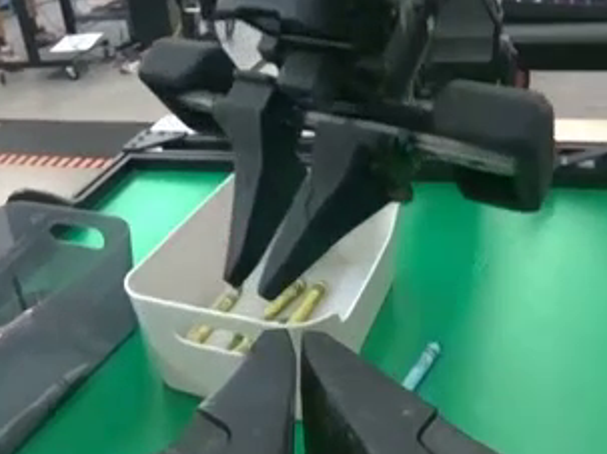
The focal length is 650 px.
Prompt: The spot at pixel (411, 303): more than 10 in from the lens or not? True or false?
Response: true

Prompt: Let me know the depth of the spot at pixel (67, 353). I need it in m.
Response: 0.412 m

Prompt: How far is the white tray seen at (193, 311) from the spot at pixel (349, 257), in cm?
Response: 19.5 cm

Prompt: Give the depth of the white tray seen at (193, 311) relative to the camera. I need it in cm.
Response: 36.9 cm

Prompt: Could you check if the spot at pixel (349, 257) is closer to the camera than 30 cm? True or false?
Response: false

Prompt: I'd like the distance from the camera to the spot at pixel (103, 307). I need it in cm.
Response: 44.2 cm

